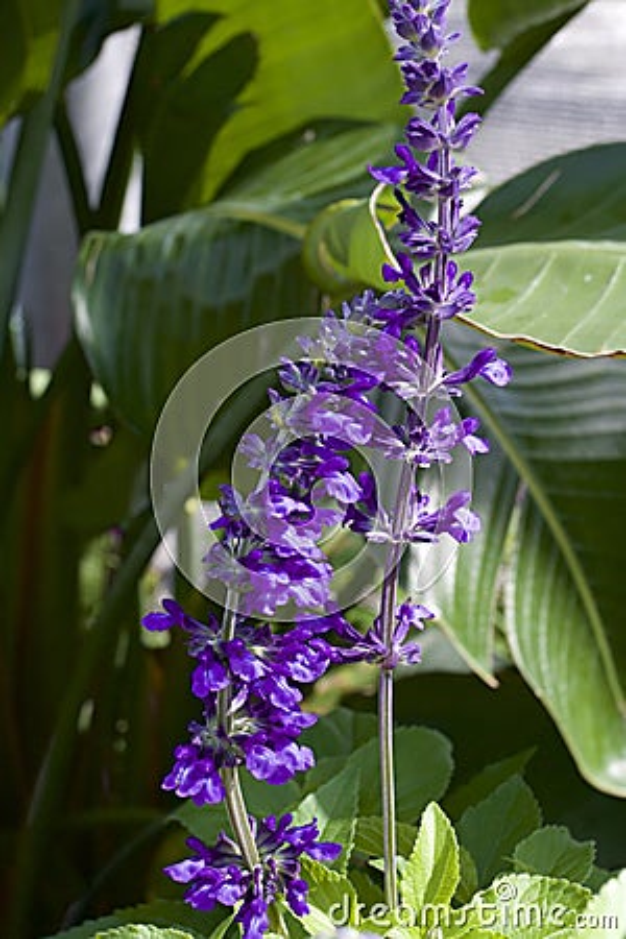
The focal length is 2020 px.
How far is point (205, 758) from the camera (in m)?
0.81
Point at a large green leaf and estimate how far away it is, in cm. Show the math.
Pixel: (205, 272)
Endpoints: (92, 368), (389, 126)
Apparent size = √((389 - 92)² + (368 - 126)²) = 383 px
Physical size ≈ 23.9 cm
Depth = focal length · physical size / apparent size = 2020 · 23.9 / 383 = 126.1 cm
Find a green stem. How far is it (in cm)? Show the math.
Pixel: (391, 693)
Endpoints: (391, 910), (407, 464)
Apparent size = √((407 - 391)² + (910 - 464)²) = 446 px
Physical size ≈ 18.4 cm
Depth = focal length · physical size / apparent size = 2020 · 18.4 / 446 = 83.3 cm
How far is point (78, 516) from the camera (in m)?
1.49
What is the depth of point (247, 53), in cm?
140.8
